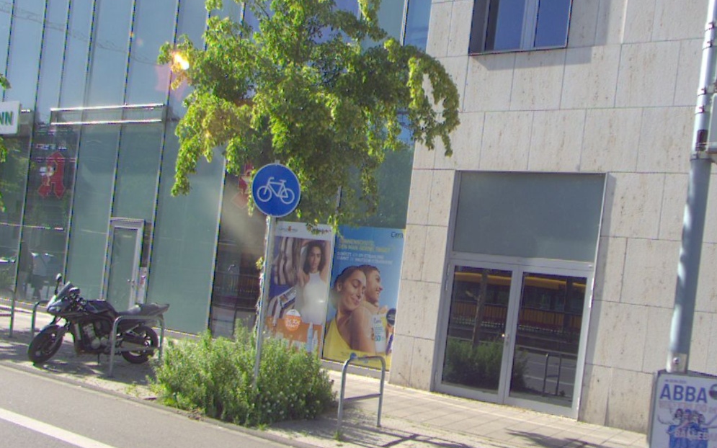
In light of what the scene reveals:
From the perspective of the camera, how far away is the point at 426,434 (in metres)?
8.27

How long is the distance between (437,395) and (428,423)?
2.18 meters

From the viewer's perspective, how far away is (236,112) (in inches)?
343

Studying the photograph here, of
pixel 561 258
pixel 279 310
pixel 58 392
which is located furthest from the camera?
pixel 279 310

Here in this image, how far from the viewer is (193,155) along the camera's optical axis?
978 cm

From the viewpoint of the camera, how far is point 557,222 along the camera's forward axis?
10795 millimetres

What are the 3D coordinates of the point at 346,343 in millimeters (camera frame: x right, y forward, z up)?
(-205, 12855, -2099)

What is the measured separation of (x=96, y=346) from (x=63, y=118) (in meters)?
9.26

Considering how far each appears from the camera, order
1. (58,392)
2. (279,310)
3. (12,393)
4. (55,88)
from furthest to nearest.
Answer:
1. (55,88)
2. (279,310)
3. (58,392)
4. (12,393)

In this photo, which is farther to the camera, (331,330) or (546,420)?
(331,330)

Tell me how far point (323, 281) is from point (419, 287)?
221cm

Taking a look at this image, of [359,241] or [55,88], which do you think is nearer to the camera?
[359,241]

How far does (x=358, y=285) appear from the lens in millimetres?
12899

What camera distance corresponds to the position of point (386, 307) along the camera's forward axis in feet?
41.0

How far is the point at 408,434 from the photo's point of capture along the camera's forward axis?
822 cm

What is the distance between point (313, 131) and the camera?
8.94 meters

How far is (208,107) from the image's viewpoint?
827 cm

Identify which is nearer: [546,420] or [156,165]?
[546,420]

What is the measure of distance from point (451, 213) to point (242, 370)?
470cm

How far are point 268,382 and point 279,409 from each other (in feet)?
1.28

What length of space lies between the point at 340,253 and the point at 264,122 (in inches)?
165

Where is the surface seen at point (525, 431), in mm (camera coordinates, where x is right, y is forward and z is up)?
(2173, 8886, -2585)

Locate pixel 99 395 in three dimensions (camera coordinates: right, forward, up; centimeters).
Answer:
(-321, 889, -206)
